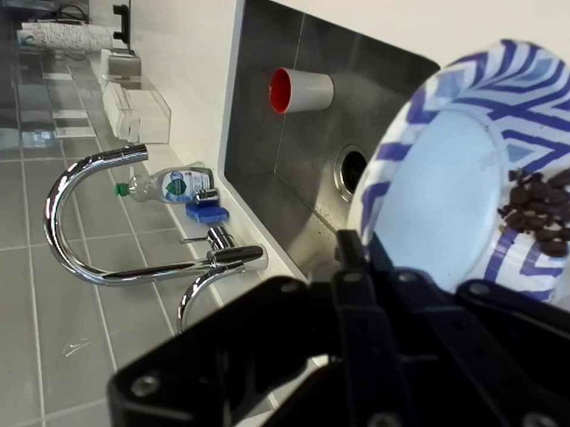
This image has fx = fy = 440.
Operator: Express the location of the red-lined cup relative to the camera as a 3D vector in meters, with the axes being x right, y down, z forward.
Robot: [0.054, -0.251, 0.871]
